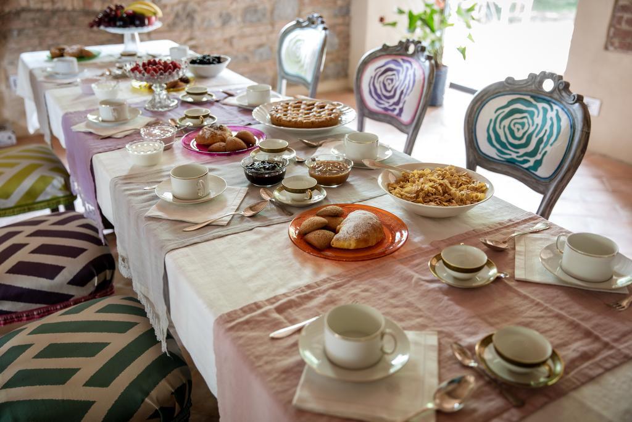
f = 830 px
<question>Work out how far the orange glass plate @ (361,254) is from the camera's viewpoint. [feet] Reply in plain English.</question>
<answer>Roughly 4.7 feet.</answer>
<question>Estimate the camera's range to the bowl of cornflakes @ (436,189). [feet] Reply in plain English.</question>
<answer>It's roughly 5.2 feet from the lens.</answer>
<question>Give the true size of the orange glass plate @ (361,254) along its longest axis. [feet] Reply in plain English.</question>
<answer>It's about 0.7 feet long.</answer>
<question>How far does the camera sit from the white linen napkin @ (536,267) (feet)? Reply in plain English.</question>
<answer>I'd estimate 4.6 feet.</answer>
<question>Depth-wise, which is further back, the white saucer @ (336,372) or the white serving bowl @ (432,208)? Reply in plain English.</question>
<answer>The white serving bowl is further away.</answer>
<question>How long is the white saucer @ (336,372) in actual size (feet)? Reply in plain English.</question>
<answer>About 0.5 feet.</answer>
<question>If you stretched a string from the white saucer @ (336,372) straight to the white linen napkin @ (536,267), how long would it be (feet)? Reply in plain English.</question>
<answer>That's roughly 1.5 feet.</answer>
